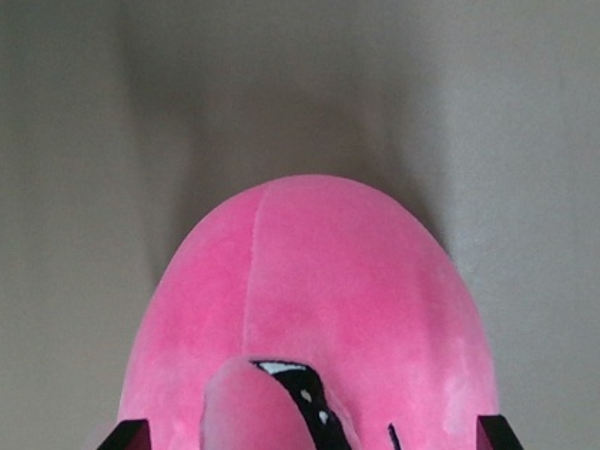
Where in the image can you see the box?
I'd need a view that shows the box, and this one doesn't.
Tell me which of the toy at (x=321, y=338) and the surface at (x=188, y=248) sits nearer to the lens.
The toy at (x=321, y=338).
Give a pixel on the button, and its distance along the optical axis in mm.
I'd need a view that shows the button, and this one doesn't.
